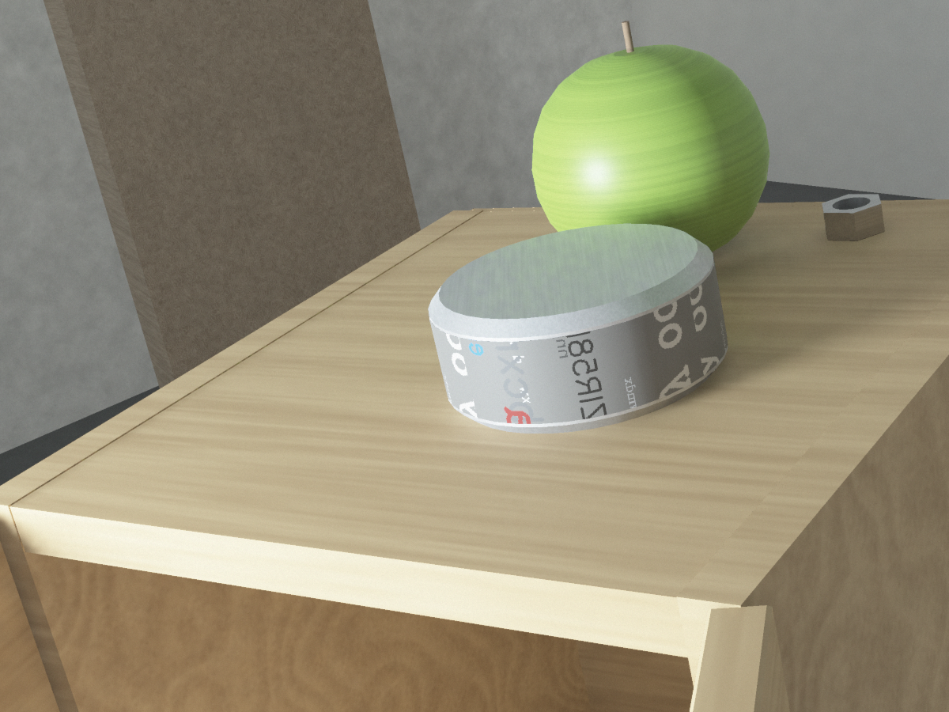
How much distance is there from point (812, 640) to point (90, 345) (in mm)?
4086

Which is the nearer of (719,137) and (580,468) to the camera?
(580,468)

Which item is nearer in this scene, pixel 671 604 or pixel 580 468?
pixel 671 604

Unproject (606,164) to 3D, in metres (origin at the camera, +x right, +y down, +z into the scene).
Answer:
(0.043, -0.062, 0.535)

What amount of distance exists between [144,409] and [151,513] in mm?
87

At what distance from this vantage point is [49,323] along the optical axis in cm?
424.9

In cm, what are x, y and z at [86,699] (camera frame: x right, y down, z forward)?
(-12.3, 10.9, 52.5)

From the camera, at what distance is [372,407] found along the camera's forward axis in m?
0.511

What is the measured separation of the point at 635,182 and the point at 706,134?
2.8 centimetres

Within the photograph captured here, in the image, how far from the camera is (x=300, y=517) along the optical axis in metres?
0.447

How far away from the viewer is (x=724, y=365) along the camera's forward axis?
1.586ft

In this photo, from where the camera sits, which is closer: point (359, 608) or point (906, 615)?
point (906, 615)

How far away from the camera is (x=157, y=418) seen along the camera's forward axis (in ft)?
1.779

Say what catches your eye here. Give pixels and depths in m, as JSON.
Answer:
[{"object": "can", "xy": [580, 327], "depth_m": 0.446}]

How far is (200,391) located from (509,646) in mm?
226

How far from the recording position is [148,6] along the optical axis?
2891 mm

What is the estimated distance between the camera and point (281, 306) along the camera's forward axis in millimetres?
3131

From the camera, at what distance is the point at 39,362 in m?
4.250
